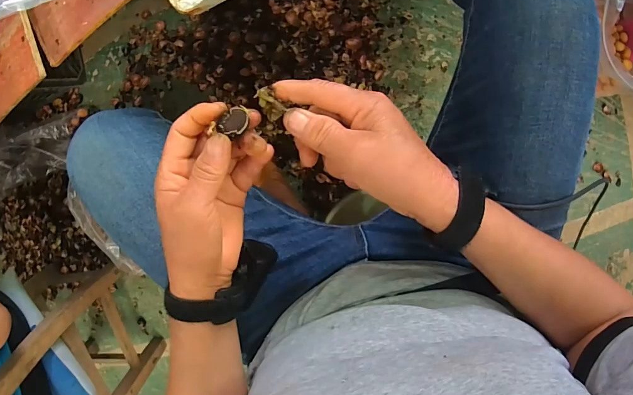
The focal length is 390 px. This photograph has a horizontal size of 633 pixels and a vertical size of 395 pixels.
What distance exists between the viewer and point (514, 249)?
0.26 m

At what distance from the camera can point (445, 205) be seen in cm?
24.8

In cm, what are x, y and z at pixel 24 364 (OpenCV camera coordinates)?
(-45.0, 24.2, 42.7)

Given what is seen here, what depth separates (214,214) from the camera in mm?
263

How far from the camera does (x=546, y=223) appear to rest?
1.051 feet

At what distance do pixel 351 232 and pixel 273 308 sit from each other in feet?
0.39

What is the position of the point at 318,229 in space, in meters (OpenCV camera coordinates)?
(0.002, 0.036, 0.437)

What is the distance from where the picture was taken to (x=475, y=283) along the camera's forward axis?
31.5 centimetres

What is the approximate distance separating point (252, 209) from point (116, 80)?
56.3cm

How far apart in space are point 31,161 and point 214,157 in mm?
717

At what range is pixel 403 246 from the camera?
0.37 meters

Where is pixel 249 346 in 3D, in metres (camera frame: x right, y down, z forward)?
(-0.076, 0.168, 0.409)

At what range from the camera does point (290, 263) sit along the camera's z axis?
1.324 feet

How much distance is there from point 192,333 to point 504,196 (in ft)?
0.97

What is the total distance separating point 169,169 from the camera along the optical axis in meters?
0.27

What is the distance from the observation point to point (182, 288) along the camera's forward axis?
277 millimetres
